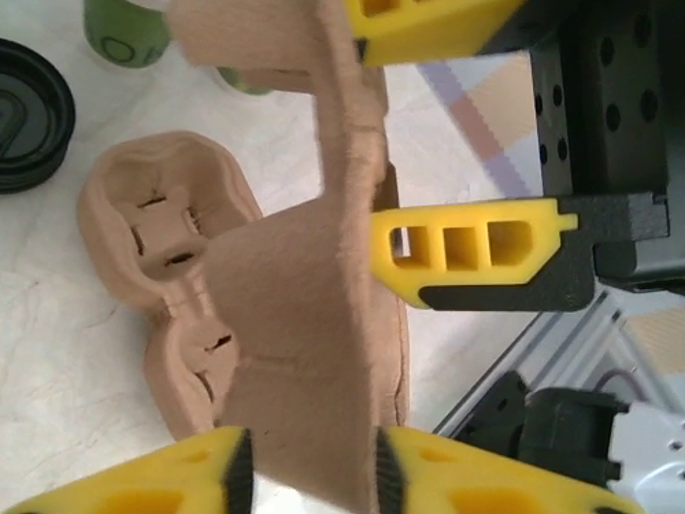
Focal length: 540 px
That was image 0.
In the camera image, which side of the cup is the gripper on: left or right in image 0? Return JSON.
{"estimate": "right"}
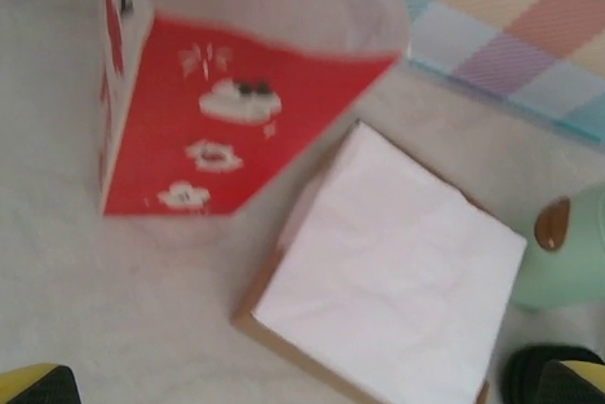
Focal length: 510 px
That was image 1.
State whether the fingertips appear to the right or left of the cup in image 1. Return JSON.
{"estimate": "left"}
